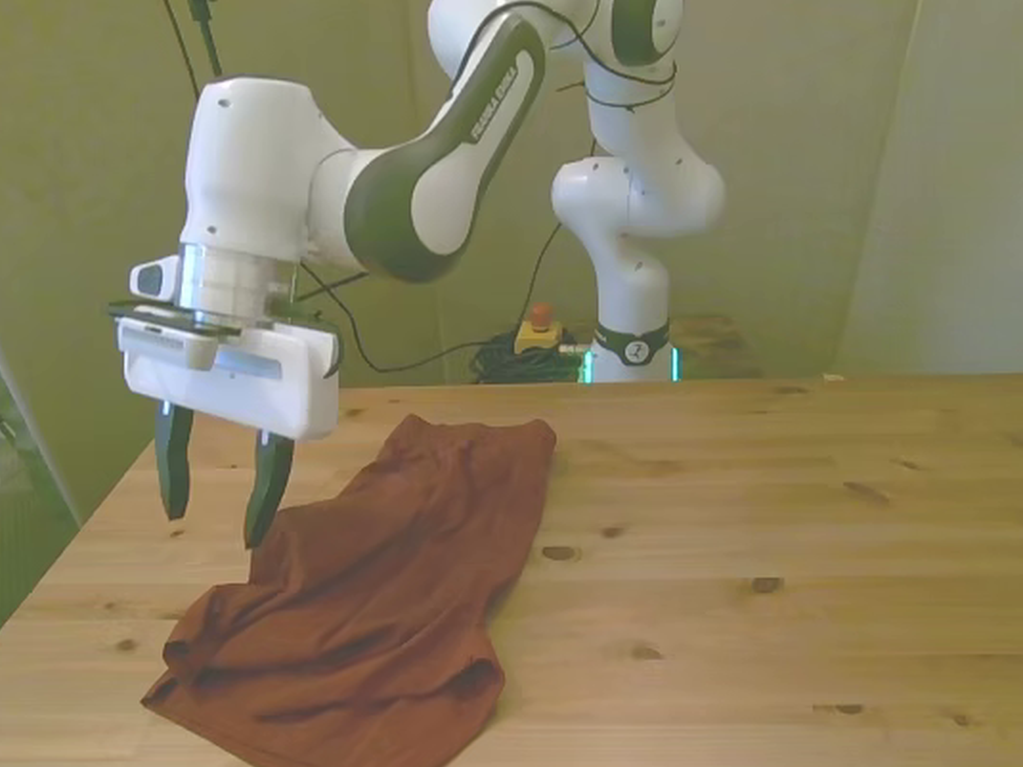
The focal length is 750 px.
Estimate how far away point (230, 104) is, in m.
0.518
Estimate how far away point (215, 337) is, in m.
0.558
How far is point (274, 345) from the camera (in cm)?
54.6
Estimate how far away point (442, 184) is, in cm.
54.8
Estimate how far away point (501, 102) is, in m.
0.598
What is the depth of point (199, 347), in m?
0.584
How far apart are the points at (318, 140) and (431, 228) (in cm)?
12.6
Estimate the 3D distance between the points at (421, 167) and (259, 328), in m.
0.168
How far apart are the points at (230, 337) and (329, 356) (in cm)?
8.1
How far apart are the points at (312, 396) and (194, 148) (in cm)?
19.3
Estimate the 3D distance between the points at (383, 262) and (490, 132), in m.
0.142
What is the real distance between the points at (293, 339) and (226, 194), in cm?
11.0
